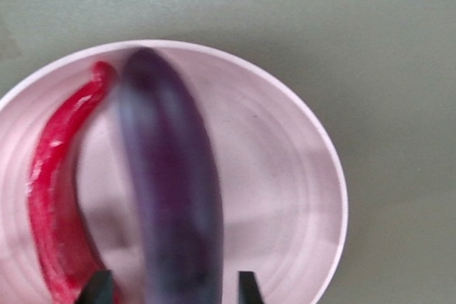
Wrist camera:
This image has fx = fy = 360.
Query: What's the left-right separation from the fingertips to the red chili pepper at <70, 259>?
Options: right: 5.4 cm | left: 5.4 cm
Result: left: 5.4 cm
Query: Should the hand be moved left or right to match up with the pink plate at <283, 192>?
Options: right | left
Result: right
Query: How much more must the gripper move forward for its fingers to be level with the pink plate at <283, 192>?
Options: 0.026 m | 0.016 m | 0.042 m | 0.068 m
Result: 0.042 m
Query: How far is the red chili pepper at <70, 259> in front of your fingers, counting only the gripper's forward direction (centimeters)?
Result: 1.9 cm
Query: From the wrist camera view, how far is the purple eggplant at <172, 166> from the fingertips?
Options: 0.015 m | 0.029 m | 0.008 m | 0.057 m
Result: 0.057 m
